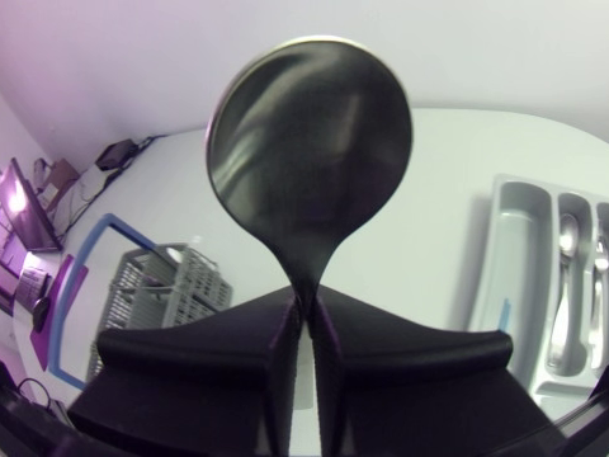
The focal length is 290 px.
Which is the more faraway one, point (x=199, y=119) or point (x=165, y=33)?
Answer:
Point (x=199, y=119).
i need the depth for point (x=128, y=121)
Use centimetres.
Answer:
~95.1 centimetres.
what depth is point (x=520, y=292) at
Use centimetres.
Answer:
~26.7 centimetres.
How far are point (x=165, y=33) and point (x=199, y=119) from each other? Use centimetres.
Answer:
~30.7 centimetres.
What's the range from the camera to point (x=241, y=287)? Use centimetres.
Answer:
~42.4 centimetres.
